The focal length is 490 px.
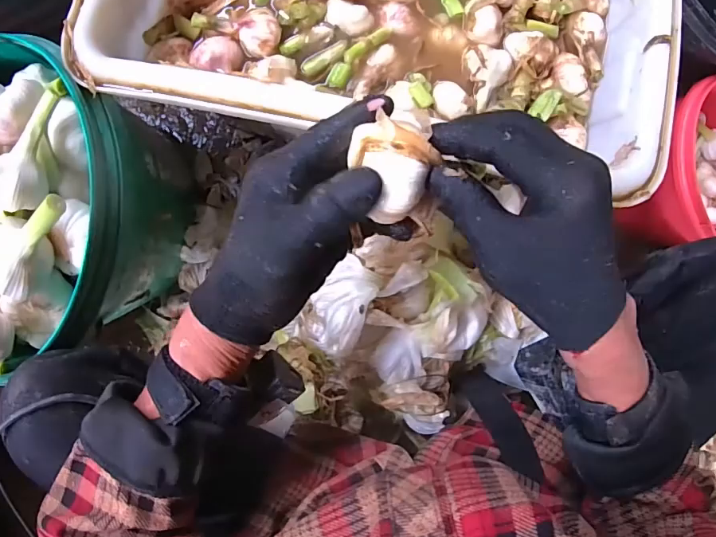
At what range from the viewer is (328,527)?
0.252 m

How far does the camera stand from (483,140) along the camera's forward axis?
0.220 meters

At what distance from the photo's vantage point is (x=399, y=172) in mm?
230

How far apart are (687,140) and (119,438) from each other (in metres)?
0.612

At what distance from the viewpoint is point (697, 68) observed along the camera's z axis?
473mm

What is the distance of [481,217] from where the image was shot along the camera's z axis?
8.90 inches

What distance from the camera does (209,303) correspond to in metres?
0.244

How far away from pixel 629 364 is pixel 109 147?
373mm

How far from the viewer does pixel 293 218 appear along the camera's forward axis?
220mm

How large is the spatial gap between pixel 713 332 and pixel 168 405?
380 millimetres

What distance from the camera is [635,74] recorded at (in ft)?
1.147

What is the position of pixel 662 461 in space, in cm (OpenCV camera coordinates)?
(18.2, 11.6, 23.6)

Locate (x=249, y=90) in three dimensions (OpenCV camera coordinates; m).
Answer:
(-0.076, -0.124, 0.322)

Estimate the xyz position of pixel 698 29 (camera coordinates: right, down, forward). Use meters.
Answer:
(0.380, -0.261, 0.397)

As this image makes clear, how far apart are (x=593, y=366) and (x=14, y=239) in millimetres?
373

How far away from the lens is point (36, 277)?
12.25 inches

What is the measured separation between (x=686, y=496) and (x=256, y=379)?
0.285 metres
